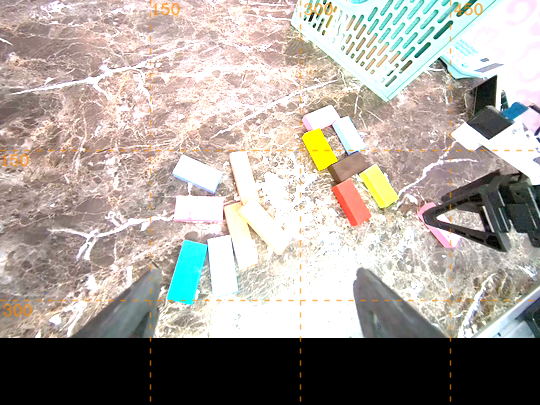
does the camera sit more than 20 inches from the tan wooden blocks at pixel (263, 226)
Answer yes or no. no
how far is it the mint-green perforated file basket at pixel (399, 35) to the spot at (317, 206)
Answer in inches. roughly 11.6 inches
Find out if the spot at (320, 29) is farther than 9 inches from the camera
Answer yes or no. yes
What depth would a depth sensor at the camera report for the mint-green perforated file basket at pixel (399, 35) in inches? roughly 13.5 inches
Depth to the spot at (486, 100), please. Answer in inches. roughly 18.2 inches
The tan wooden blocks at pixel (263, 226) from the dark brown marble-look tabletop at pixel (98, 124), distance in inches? roughly 10.7 inches
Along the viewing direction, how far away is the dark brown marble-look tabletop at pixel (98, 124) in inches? roughly 10.9 inches
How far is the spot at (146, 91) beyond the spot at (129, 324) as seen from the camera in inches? roughly 9.6 inches
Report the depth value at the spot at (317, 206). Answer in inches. roughly 12.4 inches
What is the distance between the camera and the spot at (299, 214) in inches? roughly 12.0 inches
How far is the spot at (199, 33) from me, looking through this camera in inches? roughly 14.8 inches
